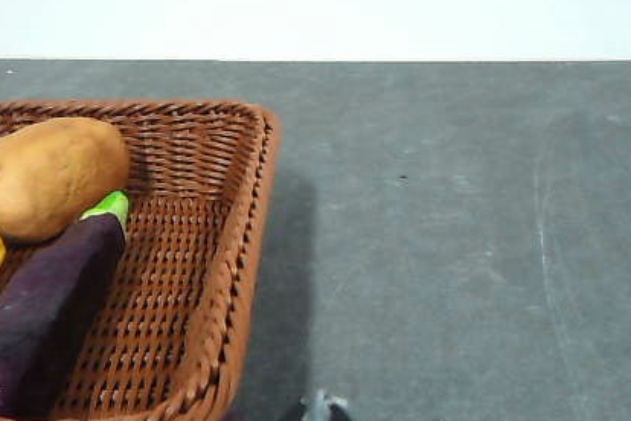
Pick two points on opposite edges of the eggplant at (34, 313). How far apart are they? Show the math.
True size: about 4.1 cm
Endpoints: (6, 287), (77, 353)
Size in pixels = sqrt((77 - 6)^2 + (353 - 287)^2) = 97 px
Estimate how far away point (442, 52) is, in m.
0.716
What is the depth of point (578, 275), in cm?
38.8
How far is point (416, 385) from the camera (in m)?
0.313
